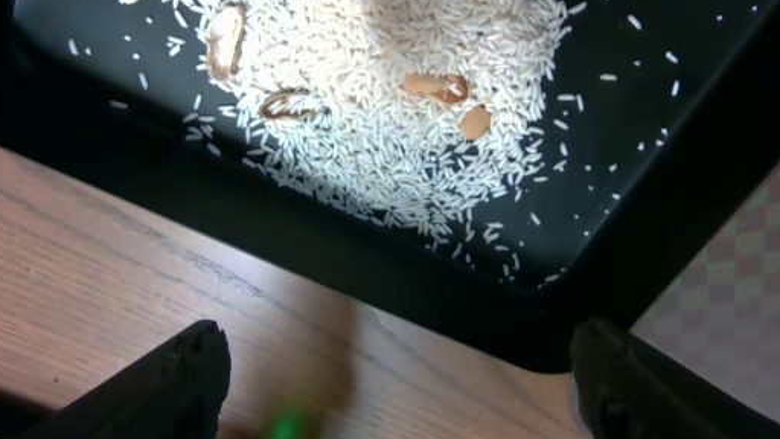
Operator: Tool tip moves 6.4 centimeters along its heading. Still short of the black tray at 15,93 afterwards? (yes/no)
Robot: Yes
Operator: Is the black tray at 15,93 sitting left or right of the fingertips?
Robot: Left, as far as I can tell.
